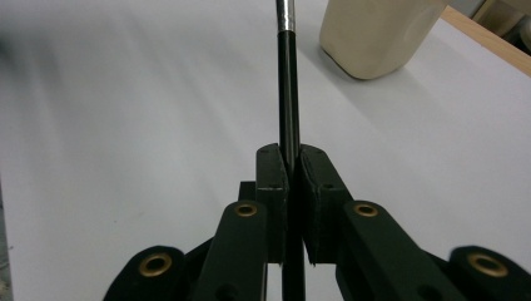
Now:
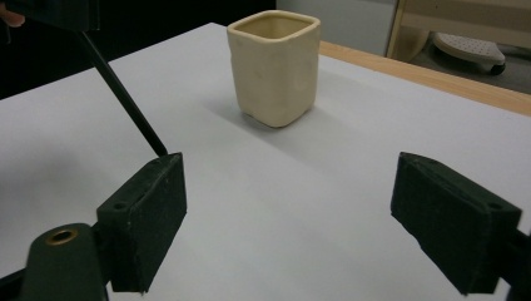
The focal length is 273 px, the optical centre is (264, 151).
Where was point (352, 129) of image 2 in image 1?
[440, 108]
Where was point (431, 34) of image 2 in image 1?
[523, 20]
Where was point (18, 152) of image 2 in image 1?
[64, 15]
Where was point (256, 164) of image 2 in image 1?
[325, 114]
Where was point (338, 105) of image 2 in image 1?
[430, 75]
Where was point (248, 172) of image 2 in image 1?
[316, 120]
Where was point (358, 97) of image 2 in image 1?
[455, 72]
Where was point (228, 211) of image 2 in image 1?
hidden
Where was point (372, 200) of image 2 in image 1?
[446, 196]
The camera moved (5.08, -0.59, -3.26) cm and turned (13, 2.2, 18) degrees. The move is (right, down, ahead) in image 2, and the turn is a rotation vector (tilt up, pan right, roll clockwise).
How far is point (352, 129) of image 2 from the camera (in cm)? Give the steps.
Match in image 1: (440, 108)
Lens distortion: small
With the camera's turn undone = (440, 108) rotated by (-13, -2.2, -18) degrees = (409, 122)
Shift in x = 409 − 352 = 57 px
Pixels from centre = 409 − 264 = 145 px
Depth = (focal length × move right − pixels from centre × move ahead) ÷ shift = (273 × 5.08 − 145 × (-3.26)) ÷ 57 = (1386.84 − (-472.7)) ÷ 57 = 1859.54 ÷ 57 = 32.6 cm
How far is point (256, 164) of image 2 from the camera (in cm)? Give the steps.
Match in image 1: (325, 114)
Lens distortion: small
With the camera's turn undone = (325, 114) rotated by (-13, -2.2, -18) degrees = (309, 160)
Shift in x = 309 − 256 = 53 px
Pixels from centre = 309 − 264 = 45 px
Depth = (focal length × move right − pixels from centre × move ahead) ÷ shift = (273 × 5.08 − 45 × (-3.26)) ÷ 53 = (1386.84 − (-146.7)) ÷ 53 = 1533.54 ÷ 53 = 28.9 cm
